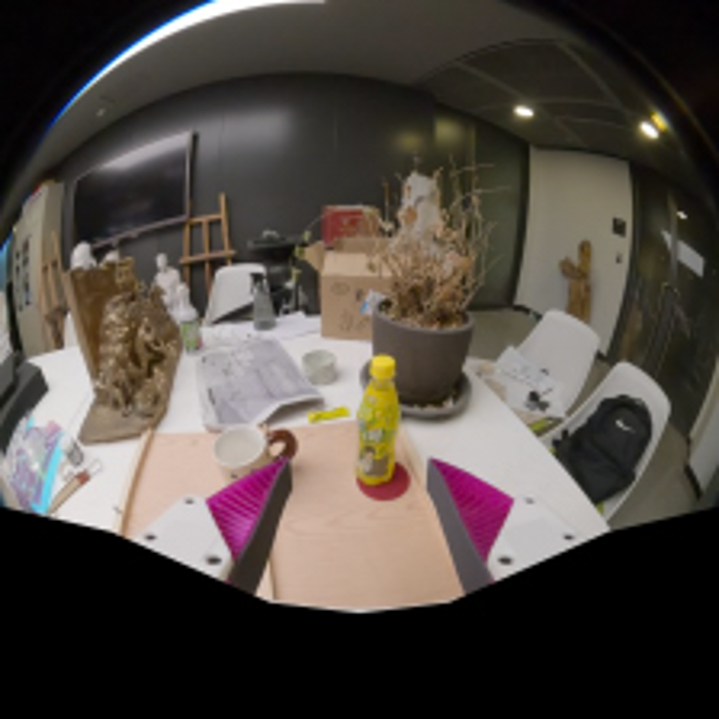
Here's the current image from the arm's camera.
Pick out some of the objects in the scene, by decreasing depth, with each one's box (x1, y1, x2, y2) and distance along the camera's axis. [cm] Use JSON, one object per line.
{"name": "brown sculpture", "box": [559, 241, 591, 324], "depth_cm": 239.0}
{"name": "white chair", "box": [202, 263, 266, 327], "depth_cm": 166.8}
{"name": "white chair", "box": [517, 311, 600, 411], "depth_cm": 113.0}
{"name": "spray bottle", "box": [250, 273, 276, 331], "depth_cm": 93.8}
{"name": "cardboard box", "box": [305, 238, 392, 340], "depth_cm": 83.0}
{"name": "spray bottle", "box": [173, 282, 202, 353], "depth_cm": 73.6}
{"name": "newspaper", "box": [196, 337, 324, 430], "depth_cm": 67.8}
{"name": "red round coaster", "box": [356, 465, 411, 501], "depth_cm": 43.4}
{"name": "white mug", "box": [215, 424, 299, 481], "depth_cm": 40.7}
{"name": "yellow bottle", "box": [356, 356, 401, 485], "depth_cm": 36.2}
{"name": "wooden board", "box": [125, 424, 462, 610], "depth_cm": 33.7}

